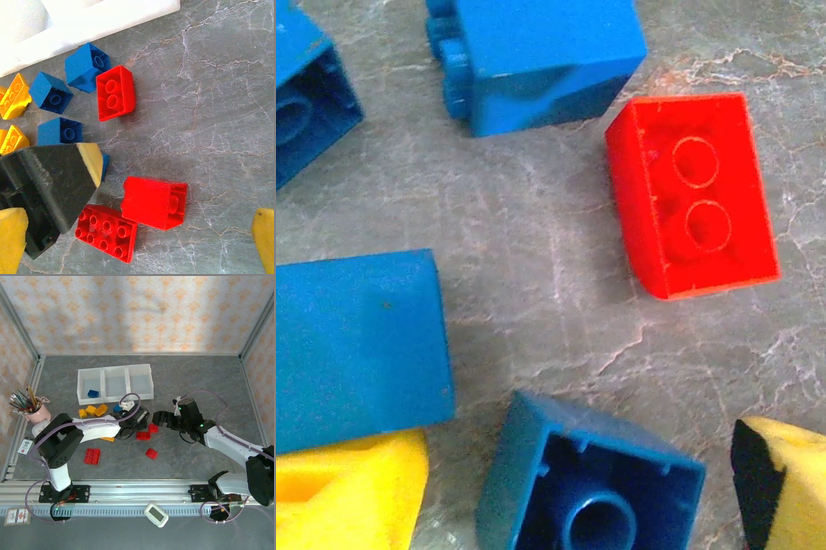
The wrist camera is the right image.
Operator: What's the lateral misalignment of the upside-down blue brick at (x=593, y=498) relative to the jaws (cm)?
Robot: 0.3 cm to the right.
